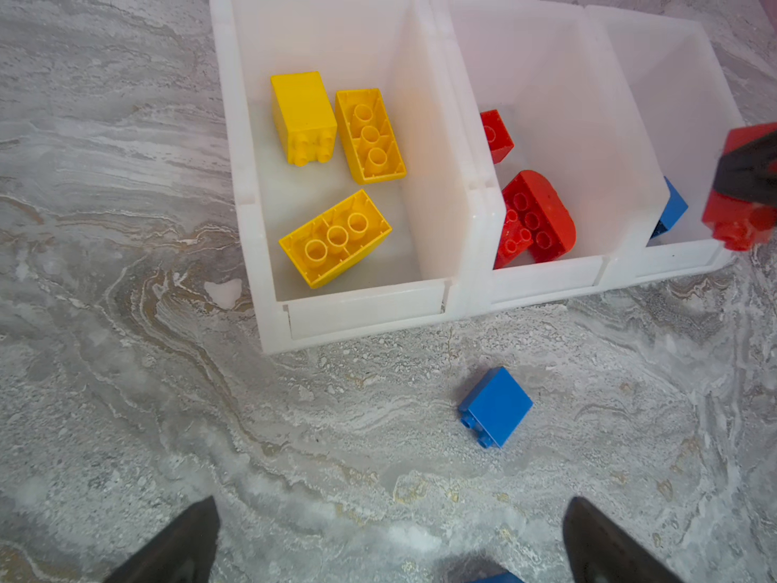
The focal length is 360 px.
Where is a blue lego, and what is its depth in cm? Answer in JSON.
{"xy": [495, 406], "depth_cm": 23.2}
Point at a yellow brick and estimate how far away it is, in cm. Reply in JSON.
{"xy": [325, 247], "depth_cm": 21.7}
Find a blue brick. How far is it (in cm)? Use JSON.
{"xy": [679, 207], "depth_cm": 29.5}
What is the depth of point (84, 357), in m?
0.192
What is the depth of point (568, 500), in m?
0.247
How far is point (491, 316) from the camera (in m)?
0.264
